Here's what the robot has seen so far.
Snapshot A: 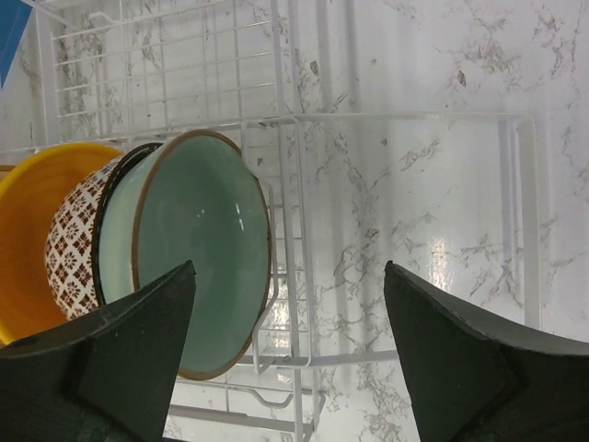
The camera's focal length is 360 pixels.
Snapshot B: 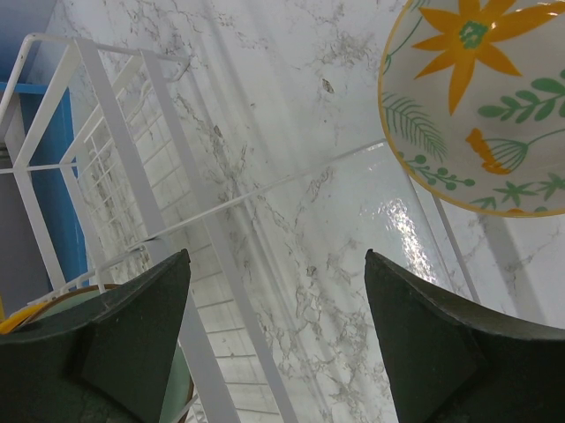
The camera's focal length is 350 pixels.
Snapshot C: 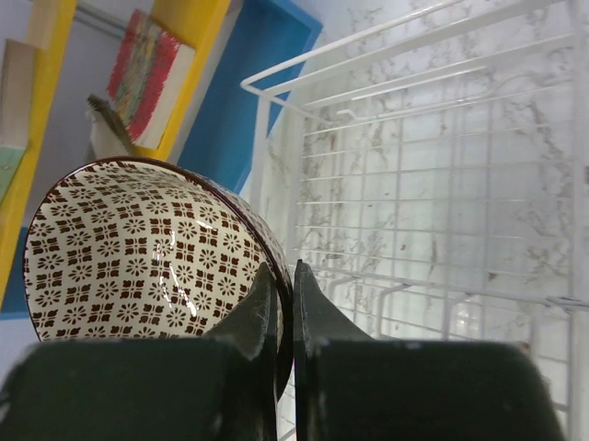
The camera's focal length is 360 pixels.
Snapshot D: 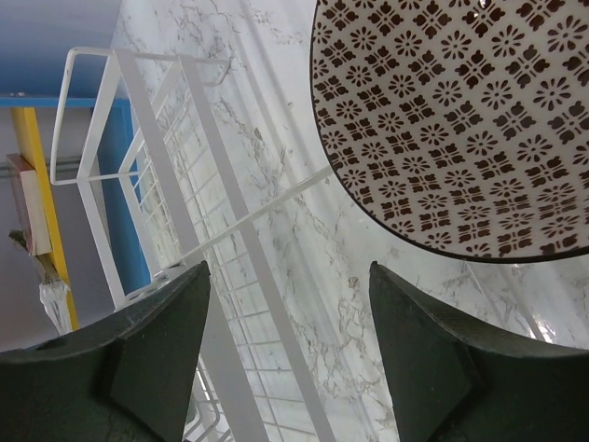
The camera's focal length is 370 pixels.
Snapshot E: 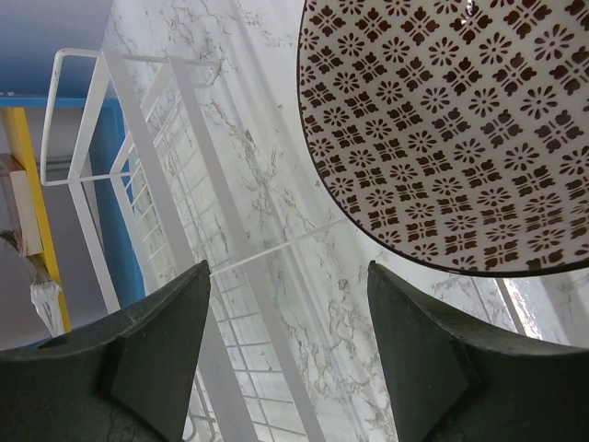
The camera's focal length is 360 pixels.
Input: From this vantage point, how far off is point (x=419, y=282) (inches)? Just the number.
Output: 9.2
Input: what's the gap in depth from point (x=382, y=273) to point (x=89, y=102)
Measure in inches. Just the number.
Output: 8.1
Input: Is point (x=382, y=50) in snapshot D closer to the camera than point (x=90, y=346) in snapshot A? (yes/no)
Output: no
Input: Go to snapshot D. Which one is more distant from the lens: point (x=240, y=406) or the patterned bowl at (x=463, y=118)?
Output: point (x=240, y=406)
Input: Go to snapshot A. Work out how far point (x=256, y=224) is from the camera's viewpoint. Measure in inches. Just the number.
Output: 8.8
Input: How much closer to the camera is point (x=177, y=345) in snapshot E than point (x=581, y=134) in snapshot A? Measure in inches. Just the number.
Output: 6.8
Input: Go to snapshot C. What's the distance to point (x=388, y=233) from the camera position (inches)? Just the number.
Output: 14.6
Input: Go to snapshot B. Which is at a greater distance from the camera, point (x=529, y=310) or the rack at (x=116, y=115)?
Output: rack at (x=116, y=115)
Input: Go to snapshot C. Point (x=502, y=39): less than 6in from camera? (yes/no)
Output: no
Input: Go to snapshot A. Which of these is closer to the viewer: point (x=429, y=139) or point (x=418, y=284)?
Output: point (x=418, y=284)
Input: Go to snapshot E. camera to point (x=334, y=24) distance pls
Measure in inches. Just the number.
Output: 4.8
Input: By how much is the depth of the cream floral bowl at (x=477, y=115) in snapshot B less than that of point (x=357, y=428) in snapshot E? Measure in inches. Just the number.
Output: 4.8
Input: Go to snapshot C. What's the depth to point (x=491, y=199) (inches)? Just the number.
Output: 11.9
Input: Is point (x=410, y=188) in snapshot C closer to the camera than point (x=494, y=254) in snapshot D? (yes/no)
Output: no
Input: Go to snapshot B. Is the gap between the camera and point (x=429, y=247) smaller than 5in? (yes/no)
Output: no
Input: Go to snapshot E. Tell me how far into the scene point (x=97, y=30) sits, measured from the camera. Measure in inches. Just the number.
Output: 22.1
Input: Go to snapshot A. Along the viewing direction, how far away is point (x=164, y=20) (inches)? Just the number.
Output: 14.8
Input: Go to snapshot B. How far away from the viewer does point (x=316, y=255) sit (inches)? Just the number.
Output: 11.5
